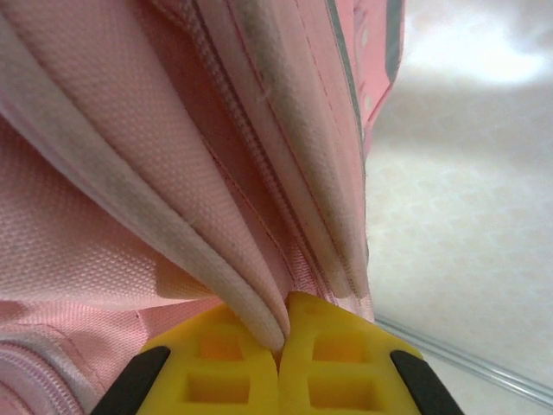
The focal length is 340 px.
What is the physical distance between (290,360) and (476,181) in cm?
56.8

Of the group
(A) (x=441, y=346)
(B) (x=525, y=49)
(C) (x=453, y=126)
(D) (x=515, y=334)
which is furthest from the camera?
(A) (x=441, y=346)

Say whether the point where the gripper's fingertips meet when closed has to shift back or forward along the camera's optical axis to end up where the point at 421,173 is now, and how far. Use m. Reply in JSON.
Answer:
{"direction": "forward", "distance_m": 0.477}

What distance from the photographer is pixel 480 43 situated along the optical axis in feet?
1.347

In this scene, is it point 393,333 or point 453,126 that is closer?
point 453,126

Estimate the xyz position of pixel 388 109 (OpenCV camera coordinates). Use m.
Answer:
(0.178, -0.152, 0.530)

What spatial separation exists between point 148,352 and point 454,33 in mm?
496

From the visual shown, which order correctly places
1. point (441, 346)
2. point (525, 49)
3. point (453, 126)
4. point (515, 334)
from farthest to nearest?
point (441, 346) > point (515, 334) > point (453, 126) > point (525, 49)

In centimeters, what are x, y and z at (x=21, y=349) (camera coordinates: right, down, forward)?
(-8.3, 4.7, 11.0)

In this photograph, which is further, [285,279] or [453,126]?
[453,126]

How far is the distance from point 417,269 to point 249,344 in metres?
0.743

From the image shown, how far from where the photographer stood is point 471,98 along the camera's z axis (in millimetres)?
456

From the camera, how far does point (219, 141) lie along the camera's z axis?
2.57 inches

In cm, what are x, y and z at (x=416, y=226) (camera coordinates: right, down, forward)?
(27.5, 4.1, 65.6)

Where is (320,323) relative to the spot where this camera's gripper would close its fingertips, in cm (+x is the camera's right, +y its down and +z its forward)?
(0.9, -0.4, -2.2)

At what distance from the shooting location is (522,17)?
1.233ft

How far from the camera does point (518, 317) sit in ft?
2.183

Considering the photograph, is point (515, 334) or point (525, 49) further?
point (515, 334)

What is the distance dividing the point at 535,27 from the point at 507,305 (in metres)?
0.516

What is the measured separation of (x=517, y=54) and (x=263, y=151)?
1.545ft

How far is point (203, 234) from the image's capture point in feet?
0.182

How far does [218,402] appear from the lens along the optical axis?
0.061 metres

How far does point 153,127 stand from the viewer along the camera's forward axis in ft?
0.164

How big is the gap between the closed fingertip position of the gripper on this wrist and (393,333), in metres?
0.927

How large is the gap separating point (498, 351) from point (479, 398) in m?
0.136

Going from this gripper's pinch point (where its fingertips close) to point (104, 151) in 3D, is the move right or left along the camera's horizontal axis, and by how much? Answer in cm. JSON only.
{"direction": "left", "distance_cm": 2.5}

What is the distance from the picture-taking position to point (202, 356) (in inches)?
2.63
